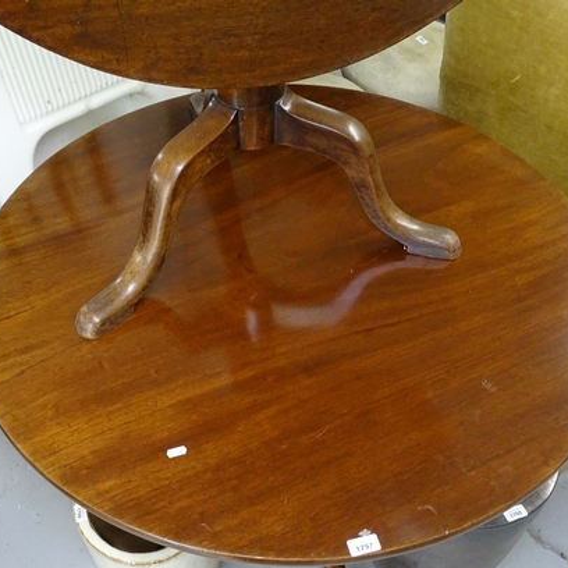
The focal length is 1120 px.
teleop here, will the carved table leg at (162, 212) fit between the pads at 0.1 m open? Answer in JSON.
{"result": true}
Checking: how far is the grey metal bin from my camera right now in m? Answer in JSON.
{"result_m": 1.85}
